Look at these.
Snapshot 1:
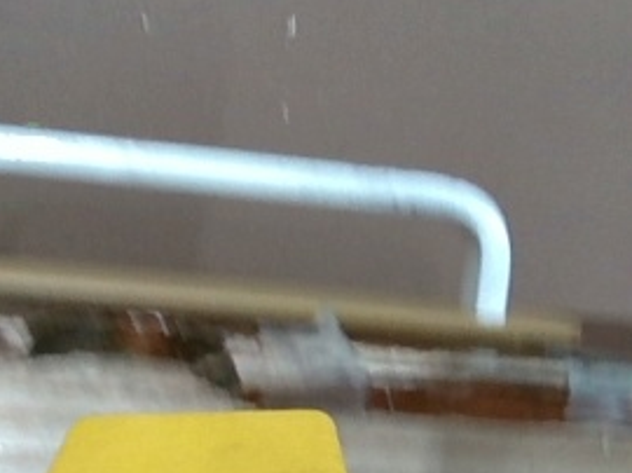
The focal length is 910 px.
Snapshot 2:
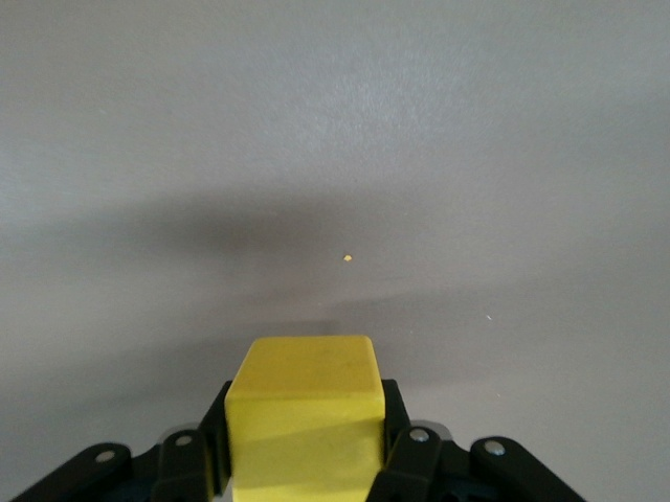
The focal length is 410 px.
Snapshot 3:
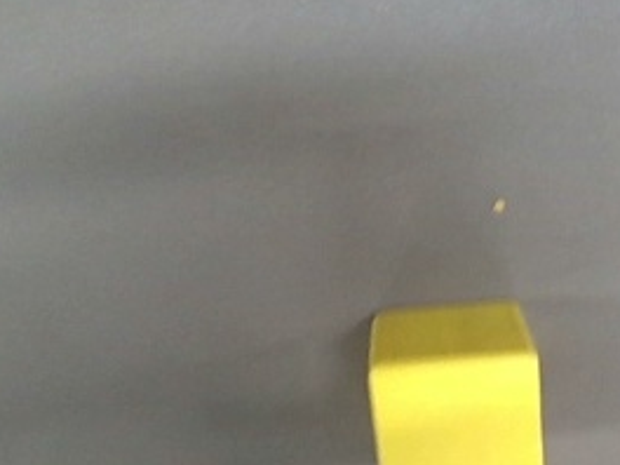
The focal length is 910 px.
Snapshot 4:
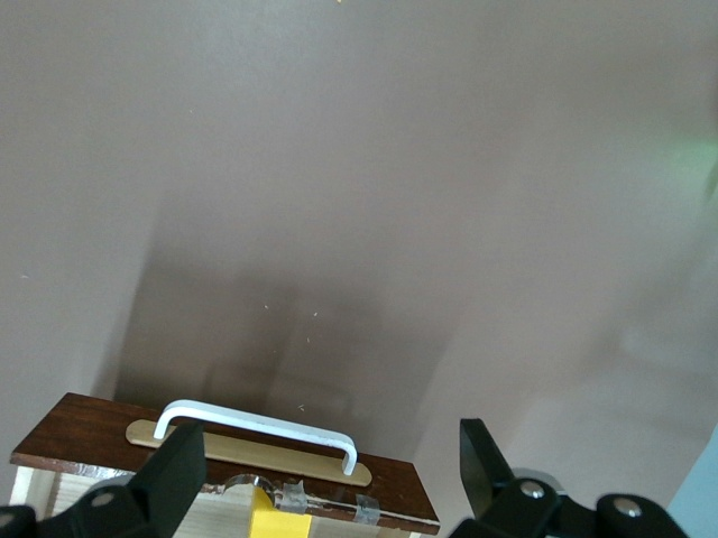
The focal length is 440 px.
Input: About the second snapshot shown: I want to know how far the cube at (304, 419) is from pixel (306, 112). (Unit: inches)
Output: 5.1
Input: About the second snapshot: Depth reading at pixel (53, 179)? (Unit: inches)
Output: 7.3
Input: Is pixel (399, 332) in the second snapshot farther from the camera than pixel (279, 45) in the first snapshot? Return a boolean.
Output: False
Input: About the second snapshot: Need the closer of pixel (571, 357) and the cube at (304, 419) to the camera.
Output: cube at (304, 419)
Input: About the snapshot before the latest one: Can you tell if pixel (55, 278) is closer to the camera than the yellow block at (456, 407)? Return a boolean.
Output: False
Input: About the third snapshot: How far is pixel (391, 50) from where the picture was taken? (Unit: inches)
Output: 11.0
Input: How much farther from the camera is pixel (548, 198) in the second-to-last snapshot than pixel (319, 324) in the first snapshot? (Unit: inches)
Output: 4.2
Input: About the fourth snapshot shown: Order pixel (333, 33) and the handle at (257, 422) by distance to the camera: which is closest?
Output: handle at (257, 422)
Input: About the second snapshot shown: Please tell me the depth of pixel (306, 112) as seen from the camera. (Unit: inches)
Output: 7.3
